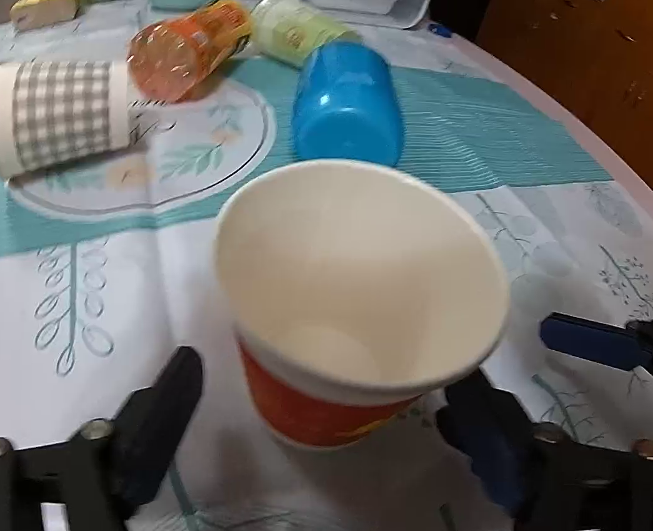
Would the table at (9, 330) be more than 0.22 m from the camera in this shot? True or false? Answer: False
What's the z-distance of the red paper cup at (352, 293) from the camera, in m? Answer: ~0.129 m
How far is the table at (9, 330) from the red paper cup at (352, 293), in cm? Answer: ~14.5 cm
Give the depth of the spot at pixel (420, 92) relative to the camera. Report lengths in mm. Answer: ~362 mm
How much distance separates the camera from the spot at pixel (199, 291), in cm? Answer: ~15.9 cm
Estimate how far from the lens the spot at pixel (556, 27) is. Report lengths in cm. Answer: ~139.9 cm
